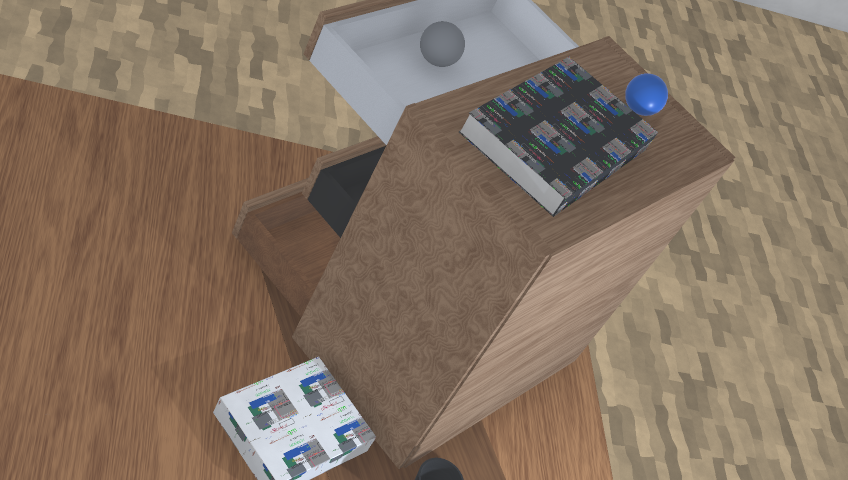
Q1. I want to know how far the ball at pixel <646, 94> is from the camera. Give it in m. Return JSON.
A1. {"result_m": 1.57}

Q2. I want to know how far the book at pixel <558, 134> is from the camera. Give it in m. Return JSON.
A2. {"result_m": 1.46}

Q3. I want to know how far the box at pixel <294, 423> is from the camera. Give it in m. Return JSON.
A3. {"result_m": 1.63}

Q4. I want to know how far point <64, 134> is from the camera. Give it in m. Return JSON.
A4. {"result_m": 1.87}

